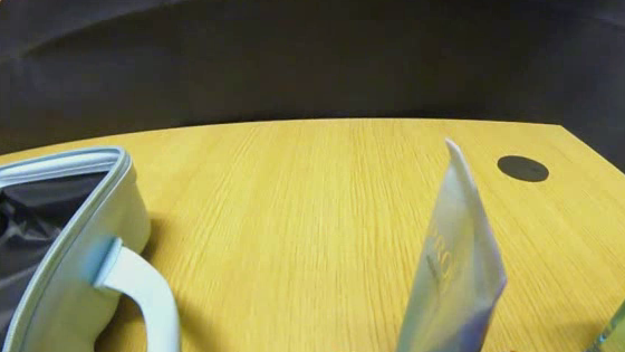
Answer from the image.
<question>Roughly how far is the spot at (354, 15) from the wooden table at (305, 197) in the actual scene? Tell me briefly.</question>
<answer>It comes to 8.8 inches.</answer>
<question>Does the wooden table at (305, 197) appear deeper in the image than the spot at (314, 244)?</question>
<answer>Yes.</answer>
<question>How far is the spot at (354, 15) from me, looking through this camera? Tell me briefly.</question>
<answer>Estimated at 13.5 inches.</answer>
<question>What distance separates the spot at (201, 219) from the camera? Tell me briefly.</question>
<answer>Roughly 10.5 inches.</answer>
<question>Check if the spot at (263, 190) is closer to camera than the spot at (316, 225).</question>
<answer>No.</answer>
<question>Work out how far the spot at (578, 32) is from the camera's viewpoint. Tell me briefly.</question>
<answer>About 12.1 inches.</answer>
